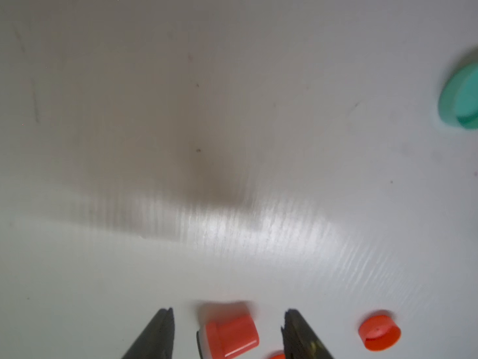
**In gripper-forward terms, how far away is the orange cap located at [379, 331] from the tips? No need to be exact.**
4 cm

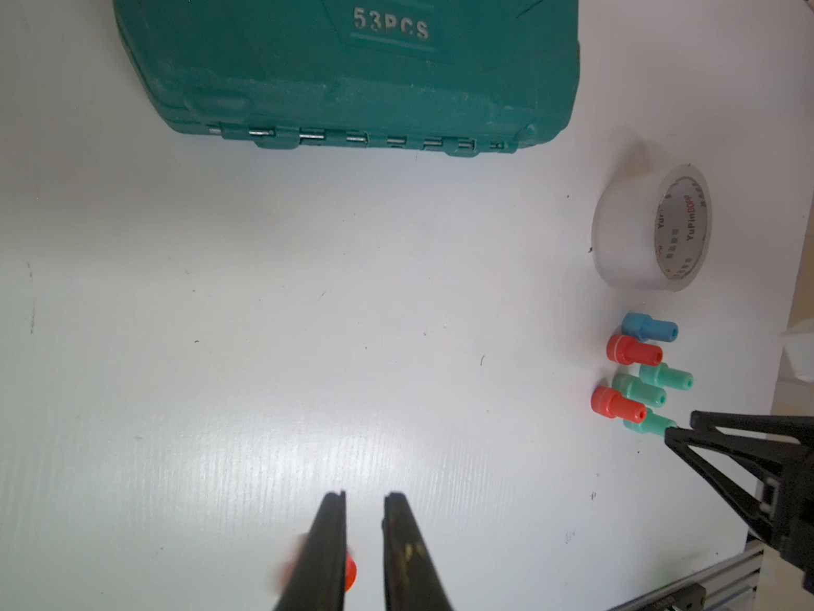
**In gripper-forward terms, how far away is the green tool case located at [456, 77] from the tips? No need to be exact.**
15 cm

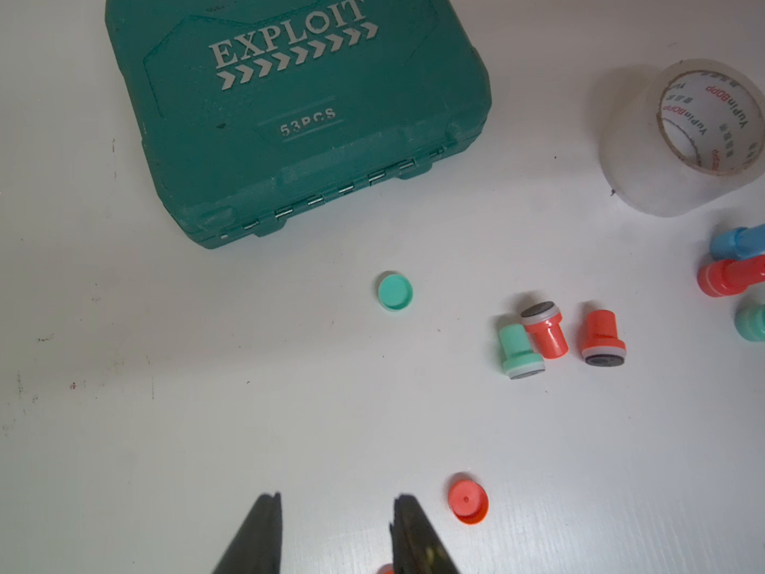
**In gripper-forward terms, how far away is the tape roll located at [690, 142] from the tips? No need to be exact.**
27 cm

